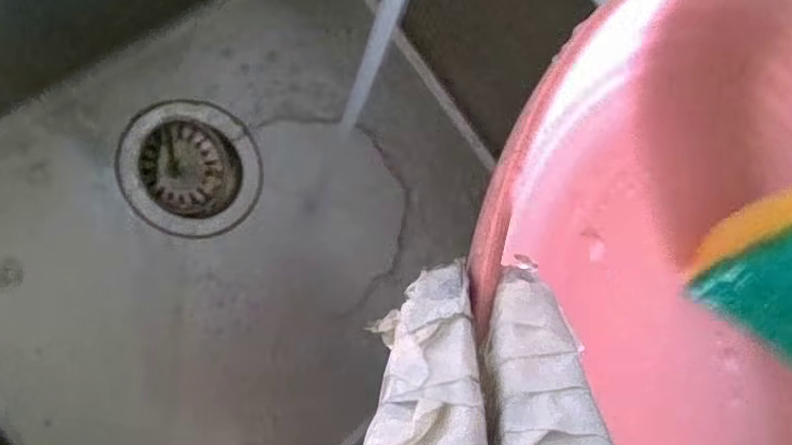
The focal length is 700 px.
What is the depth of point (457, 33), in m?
0.595
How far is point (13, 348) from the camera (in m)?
0.528
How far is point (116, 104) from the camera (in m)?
0.579
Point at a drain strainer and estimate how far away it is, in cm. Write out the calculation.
Location: (188, 153)
Edge pixels: (117, 169), (260, 169)
Apparent size = 260 - 117 = 143 px
Physical size: about 11.7 cm
Distance = focal length * physical size / apparent size = 700 * 11.7 / 143 = 57.3 cm
